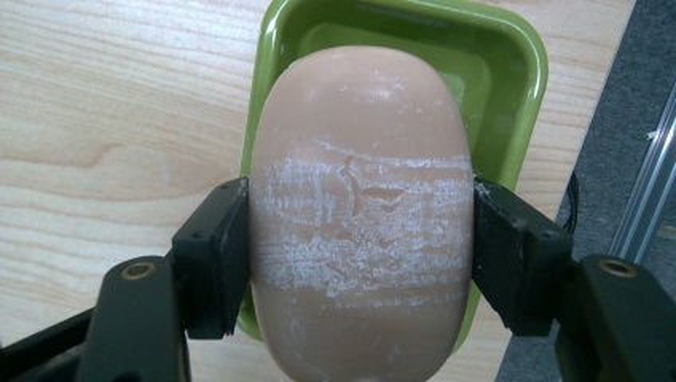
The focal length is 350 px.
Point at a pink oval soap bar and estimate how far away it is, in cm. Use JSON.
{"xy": [359, 215], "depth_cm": 7.0}
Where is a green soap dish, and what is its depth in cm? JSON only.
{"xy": [510, 72], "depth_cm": 12.0}
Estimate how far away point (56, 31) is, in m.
0.141
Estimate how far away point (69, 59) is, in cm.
14.3
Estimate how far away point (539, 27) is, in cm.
13.9
